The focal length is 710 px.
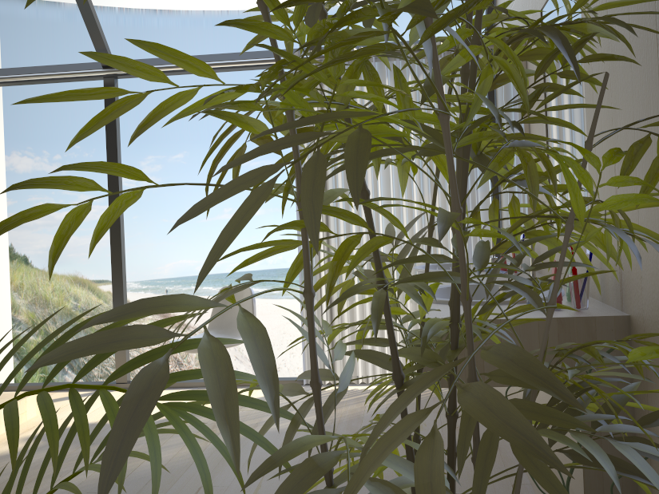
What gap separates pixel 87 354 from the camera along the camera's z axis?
1.66 ft

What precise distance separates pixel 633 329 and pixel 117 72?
3.68 metres

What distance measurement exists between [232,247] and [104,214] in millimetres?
14263

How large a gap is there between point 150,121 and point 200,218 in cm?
1418

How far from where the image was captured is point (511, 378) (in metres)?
0.65

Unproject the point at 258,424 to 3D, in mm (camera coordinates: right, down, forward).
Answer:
(-370, 922, 3741)

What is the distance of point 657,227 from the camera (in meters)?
1.55

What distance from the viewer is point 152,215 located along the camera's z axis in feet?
47.7

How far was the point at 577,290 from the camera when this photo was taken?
6.28ft

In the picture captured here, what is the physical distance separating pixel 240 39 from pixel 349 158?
49.2 feet

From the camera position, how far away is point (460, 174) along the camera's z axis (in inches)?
31.2

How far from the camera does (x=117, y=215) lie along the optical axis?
74 cm

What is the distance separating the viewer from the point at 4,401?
3.99 meters

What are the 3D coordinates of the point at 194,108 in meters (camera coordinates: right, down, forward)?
(-0.16, -0.16, 0.81)

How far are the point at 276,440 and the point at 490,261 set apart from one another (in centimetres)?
137

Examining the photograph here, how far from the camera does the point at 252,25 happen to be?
2.04 feet

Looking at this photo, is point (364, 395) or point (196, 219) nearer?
point (364, 395)

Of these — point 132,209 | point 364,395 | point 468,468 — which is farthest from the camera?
point 132,209

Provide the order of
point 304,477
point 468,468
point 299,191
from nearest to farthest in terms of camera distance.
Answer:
point 304,477 < point 299,191 < point 468,468

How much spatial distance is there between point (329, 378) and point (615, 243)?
132 cm

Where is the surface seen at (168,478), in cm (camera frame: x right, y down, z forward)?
(-67, 96, 301)

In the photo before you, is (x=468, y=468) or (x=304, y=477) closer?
(x=304, y=477)
